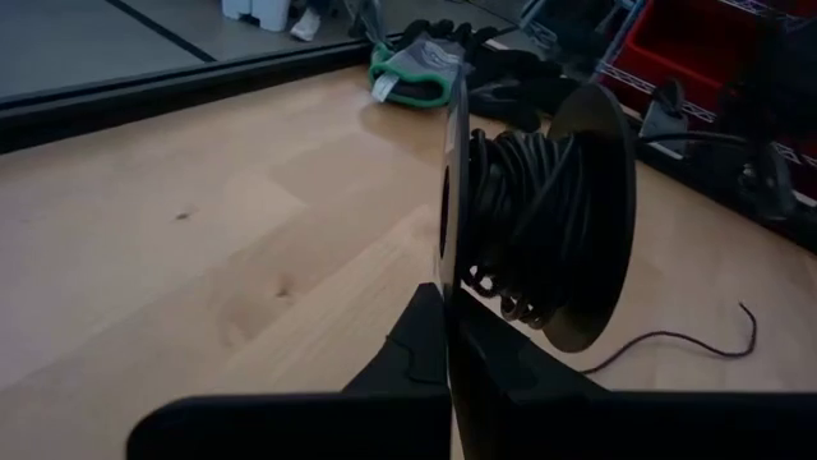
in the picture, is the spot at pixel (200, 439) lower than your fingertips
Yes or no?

Yes.

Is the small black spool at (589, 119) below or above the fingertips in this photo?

The small black spool at (589, 119) appears above the fingertips in the photo.

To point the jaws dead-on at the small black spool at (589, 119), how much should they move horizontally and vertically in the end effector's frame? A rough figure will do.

Move 1 in right and 2 in up.

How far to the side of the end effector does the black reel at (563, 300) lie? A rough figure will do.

Something like 1 in right.

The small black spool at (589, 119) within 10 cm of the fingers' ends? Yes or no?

Yes.

